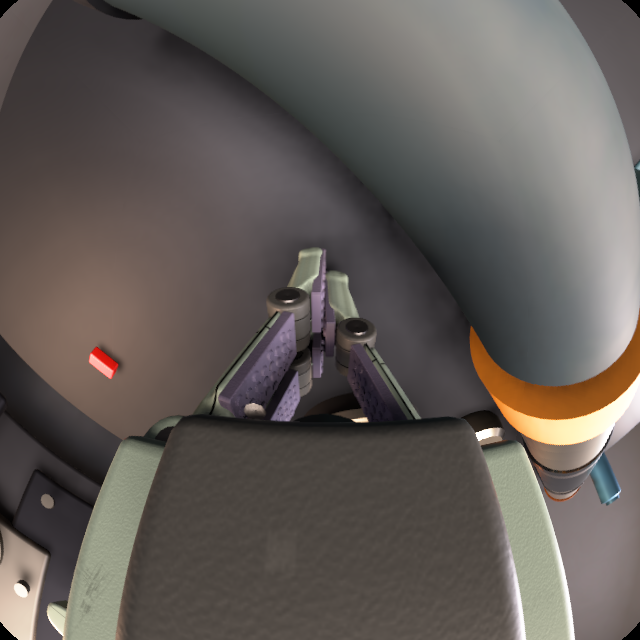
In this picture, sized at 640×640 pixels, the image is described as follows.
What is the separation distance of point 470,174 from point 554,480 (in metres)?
0.338

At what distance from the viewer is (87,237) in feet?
0.426

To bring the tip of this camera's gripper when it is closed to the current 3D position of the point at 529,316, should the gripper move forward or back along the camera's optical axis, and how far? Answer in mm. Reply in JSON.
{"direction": "back", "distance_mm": 75}

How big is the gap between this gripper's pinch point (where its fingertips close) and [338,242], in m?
0.033

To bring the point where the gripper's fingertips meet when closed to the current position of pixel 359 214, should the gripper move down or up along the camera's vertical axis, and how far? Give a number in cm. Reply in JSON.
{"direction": "up", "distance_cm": 4.5}

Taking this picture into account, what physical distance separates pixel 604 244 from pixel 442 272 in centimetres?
5.0

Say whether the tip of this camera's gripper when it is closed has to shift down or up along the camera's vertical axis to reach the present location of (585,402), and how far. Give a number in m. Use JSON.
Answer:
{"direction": "down", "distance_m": 0.043}

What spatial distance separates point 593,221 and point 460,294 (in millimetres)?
49

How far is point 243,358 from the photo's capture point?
0.215 ft

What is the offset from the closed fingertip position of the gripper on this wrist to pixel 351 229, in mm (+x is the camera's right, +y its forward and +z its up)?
(15, 1, 38)

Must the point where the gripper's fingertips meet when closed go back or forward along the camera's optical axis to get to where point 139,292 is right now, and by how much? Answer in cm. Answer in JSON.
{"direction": "forward", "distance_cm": 2.4}

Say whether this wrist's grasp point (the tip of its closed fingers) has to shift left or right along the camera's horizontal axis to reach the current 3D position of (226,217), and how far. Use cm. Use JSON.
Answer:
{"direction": "left", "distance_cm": 5.2}

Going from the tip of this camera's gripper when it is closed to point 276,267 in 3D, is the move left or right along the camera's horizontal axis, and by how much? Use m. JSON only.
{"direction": "left", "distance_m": 0.026}

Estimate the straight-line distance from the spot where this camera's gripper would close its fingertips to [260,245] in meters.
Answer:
0.047

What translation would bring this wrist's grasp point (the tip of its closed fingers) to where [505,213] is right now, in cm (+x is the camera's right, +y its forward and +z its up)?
(3.5, -9.2, 1.1)

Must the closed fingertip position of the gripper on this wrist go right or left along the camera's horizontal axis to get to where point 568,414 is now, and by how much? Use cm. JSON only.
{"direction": "right", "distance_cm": 10.0}

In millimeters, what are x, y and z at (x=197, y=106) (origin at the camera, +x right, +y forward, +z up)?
(-62, 93, 108)

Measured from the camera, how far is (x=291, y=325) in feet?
0.273

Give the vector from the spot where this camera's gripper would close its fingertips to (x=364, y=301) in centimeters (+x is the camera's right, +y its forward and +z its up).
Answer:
(2.5, 2.6, 0.1)

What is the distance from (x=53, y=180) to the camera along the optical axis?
3.98 inches
